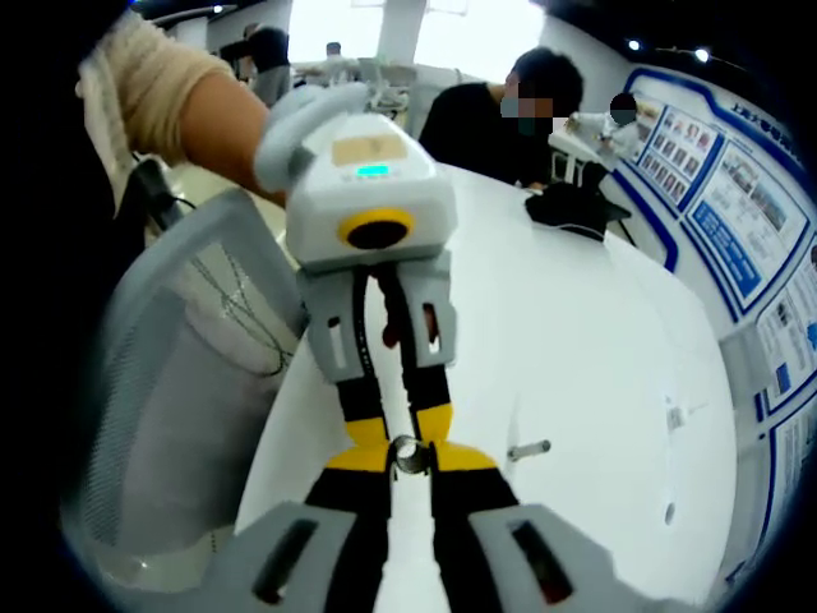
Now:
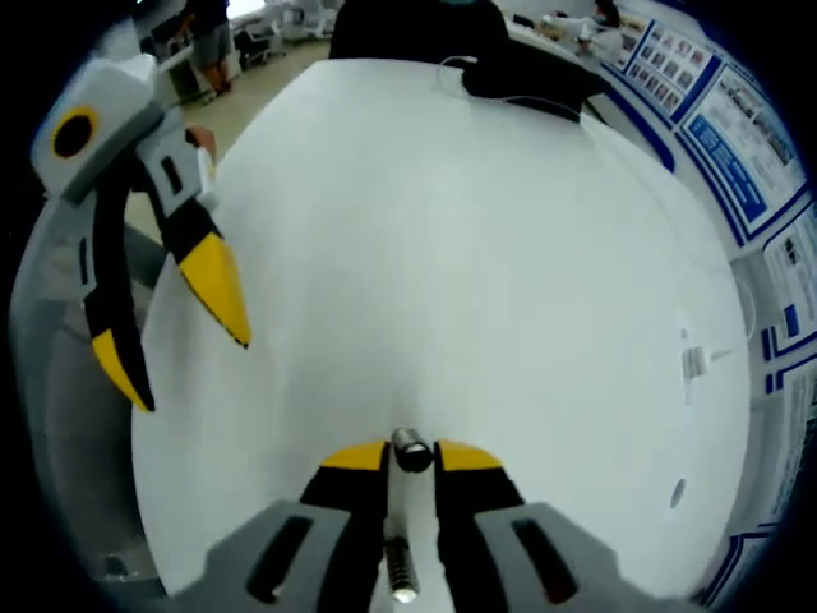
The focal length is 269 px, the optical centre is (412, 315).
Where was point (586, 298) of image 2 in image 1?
[603, 375]
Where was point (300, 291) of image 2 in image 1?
hidden
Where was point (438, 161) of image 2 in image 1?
[519, 279]
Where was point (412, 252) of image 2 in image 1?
[512, 342]
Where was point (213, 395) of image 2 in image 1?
hidden
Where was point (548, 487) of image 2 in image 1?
[584, 486]
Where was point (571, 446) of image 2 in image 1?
[596, 462]
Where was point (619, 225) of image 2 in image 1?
[625, 325]
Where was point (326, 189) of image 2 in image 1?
[454, 289]
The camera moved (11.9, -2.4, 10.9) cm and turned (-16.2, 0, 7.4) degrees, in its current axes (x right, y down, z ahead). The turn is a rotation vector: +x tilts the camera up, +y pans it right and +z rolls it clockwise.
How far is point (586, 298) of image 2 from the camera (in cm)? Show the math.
In image 1: (603, 375)
Lens distortion: too large to triangulate
Depth by eye ~ 20.4 cm
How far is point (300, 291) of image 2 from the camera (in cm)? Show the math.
In image 1: hidden, so can't triangulate
Depth by eye ~ 17.8 cm
